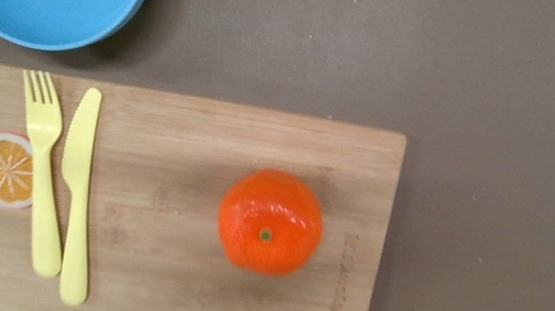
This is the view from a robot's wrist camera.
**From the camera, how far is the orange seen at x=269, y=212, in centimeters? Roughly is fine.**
It's roughly 28 centimeters from the lens.

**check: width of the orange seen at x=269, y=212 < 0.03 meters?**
No.

